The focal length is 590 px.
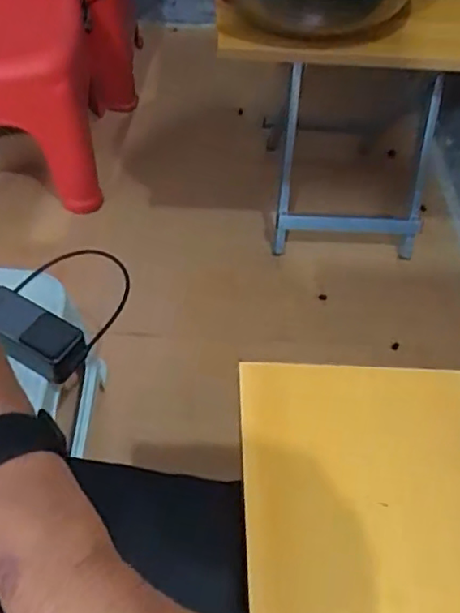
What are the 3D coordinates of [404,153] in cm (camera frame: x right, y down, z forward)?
(42.5, -37.6, 145.5)

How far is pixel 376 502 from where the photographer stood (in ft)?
1.268

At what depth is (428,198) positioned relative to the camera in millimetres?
1367

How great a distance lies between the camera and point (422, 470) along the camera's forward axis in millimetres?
401

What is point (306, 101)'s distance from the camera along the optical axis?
1322 mm

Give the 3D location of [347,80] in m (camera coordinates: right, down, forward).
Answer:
(0.247, -0.478, 1.243)

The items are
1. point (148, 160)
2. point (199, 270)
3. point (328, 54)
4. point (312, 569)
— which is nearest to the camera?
point (312, 569)

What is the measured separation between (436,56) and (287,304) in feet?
1.720

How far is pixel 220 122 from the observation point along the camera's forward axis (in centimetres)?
150.4

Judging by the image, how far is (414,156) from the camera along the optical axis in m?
1.448

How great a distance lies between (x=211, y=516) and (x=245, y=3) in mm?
607

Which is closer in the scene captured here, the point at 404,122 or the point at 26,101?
the point at 26,101

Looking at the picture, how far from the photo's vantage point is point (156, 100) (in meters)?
1.619

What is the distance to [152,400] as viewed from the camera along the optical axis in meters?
1.034

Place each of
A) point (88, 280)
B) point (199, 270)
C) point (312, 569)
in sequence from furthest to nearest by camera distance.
1. point (199, 270)
2. point (88, 280)
3. point (312, 569)

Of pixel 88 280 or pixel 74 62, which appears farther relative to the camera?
pixel 74 62

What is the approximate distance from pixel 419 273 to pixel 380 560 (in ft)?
3.064

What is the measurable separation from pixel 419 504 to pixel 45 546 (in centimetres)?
25.0

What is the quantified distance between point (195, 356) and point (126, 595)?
32.94 inches

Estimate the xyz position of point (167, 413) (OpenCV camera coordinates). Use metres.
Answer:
(-0.109, 0.184, 1.026)

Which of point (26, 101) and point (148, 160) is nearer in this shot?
point (26, 101)

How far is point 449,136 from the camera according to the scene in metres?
1.416

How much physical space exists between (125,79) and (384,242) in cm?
67.0
